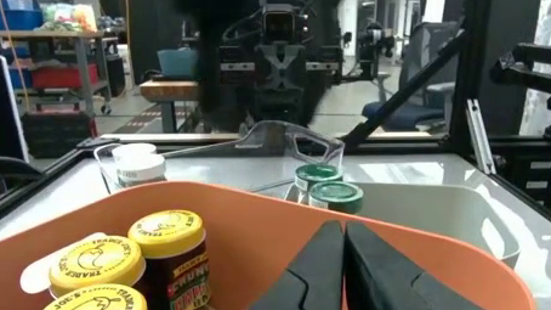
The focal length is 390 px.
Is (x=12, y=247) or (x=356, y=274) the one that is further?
(x=12, y=247)

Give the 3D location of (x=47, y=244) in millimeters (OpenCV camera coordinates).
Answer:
(-145, 58, 261)

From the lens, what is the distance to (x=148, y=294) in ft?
0.88

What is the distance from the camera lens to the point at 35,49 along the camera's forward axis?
4.16m

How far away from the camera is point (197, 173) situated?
0.69 m

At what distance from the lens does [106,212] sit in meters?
0.30

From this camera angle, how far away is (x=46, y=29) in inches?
154.06

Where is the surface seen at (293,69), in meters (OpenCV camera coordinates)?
(0.026, -0.117, 0.552)

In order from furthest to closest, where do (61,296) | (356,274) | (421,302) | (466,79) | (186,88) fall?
1. (186,88)
2. (466,79)
3. (61,296)
4. (356,274)
5. (421,302)

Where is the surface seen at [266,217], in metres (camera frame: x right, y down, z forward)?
(-0.006, 0.046, 0.293)

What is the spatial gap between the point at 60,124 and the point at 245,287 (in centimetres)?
353.9

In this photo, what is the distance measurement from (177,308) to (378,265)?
0.806 feet

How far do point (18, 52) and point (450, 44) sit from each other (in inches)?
176.23

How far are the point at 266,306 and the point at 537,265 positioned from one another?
451 mm

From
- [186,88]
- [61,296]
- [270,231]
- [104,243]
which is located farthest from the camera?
[186,88]

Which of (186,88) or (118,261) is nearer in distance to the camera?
(118,261)

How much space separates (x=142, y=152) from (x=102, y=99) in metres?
4.90

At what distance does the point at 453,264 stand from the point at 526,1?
3.00m

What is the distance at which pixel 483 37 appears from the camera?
0.69 m

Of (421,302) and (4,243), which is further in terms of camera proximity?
(4,243)

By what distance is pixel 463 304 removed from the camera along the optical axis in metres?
0.06

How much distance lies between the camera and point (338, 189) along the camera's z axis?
0.32 meters

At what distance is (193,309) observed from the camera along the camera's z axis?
0.30m
